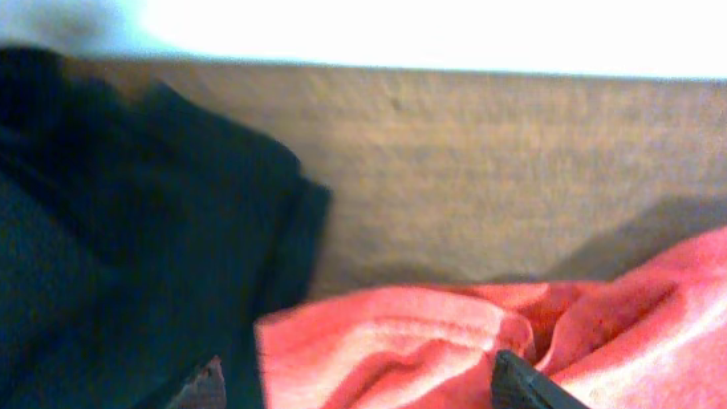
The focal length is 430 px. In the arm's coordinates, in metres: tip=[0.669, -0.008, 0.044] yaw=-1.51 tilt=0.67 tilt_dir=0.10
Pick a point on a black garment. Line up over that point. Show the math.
Black garment: pixel (93, 248)
Spot straight below the gripper: (361, 360)
Error right in the image ≈ -0.075 m
Error up in the image ≈ 0.031 m
Image right, in the arm's axes = (cos(yaw), sin(yaw)) = (cos(-1.51), sin(-1.51)) = (0.061, -0.998)
Image up, in the arm's axes = (-sin(yaw), cos(yaw)) = (0.998, 0.061)
Move = error right * image right + error up * image up = -0.075 * (0.061, -0.998) + 0.031 * (0.998, 0.061) = (0.026, 0.077) m
Target = tip + move = (0.669, -0.008) + (0.026, 0.077) = (0.695, 0.069) m
Distance to move = sqrt(0.026^2 + 0.077^2) = 0.081 m
Already lined up (within 0.02 m)? 0.081 >= 0.02, so no
